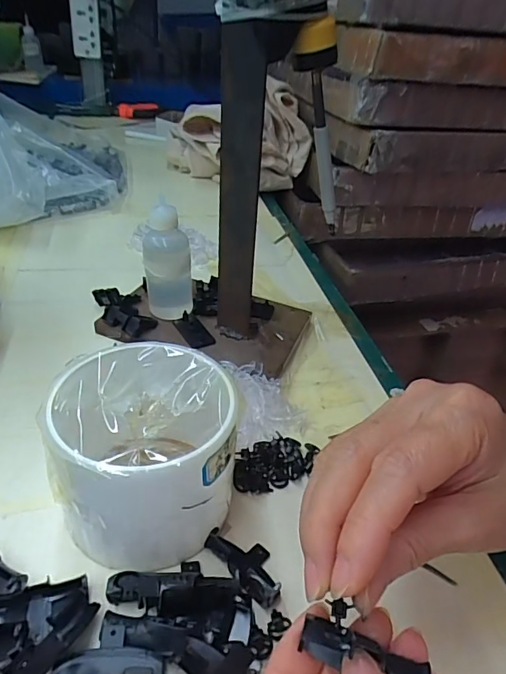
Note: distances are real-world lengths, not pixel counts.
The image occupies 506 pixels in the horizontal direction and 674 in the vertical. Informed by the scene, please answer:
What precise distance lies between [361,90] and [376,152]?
0.242ft

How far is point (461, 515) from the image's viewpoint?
0.17m

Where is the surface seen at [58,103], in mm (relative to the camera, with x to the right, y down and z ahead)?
(-411, -493, 995)

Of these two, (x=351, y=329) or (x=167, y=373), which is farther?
(x=351, y=329)

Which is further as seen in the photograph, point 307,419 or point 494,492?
point 307,419

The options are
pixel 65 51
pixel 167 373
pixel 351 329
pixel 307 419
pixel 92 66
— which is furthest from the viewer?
pixel 65 51

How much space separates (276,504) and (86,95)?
104.8 centimetres

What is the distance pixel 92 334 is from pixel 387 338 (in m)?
0.47

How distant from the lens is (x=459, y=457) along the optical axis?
0.525ft

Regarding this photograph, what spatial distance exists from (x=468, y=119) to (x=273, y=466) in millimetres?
534

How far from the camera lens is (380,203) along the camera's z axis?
63.8cm

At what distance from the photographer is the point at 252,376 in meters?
0.32

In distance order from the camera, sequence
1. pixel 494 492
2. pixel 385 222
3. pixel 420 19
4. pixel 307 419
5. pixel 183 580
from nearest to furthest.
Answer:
pixel 494 492, pixel 183 580, pixel 307 419, pixel 420 19, pixel 385 222

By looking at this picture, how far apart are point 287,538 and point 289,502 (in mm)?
22

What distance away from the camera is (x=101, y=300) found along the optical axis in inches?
15.65

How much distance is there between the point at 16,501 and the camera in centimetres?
24.8

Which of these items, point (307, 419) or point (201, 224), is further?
point (201, 224)

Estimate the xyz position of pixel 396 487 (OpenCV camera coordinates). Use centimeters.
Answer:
(4.6, 4.9, 15.3)

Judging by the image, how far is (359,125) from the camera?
57.0cm

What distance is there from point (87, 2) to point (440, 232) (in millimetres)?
781

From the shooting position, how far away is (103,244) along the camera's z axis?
50.5cm

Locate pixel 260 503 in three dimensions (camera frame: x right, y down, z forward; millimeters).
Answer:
(4, 91, 259)

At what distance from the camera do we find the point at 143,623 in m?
0.19
